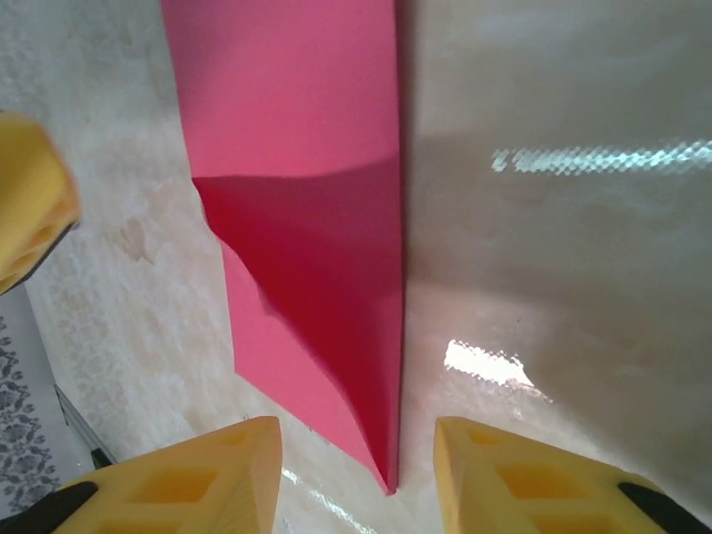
farther target (the point at (309, 439), the point at (81, 357)):
The point at (81, 357).
the point at (344, 95) → the point at (81, 357) length:
48 cm.
less depth (the point at (344, 95) vs the point at (672, 299)):
The point at (672, 299).
